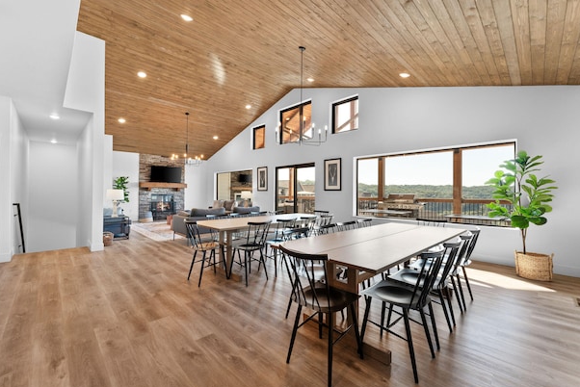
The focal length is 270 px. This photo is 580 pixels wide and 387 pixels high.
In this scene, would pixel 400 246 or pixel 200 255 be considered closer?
pixel 400 246

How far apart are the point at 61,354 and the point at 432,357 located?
111 inches

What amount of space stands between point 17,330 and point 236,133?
830 centimetres

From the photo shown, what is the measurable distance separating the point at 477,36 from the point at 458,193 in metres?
3.11

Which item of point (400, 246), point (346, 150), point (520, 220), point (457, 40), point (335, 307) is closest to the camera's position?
point (335, 307)

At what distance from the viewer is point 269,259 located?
16.1 ft

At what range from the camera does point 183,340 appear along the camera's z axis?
227 cm

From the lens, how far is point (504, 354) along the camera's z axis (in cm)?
209

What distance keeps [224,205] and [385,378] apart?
348 inches

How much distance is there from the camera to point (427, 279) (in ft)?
6.47

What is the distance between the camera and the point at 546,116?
13.3 feet

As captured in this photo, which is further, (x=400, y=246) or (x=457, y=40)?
(x=457, y=40)

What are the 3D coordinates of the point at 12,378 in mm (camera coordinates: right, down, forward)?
(-1858, 1238, 1808)

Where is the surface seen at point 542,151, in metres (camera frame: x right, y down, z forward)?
(3.88, -0.64, 4.11)

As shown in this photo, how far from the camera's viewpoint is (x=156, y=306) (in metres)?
2.92

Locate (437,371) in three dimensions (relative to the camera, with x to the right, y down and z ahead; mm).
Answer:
(1043, 1253, 1911)

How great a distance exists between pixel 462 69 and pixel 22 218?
9434 mm

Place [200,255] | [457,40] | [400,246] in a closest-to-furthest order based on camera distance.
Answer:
[400,246]
[457,40]
[200,255]

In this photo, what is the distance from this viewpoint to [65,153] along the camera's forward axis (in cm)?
789

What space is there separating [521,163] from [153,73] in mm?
7208

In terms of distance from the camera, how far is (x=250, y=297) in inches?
125

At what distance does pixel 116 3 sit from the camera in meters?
4.07
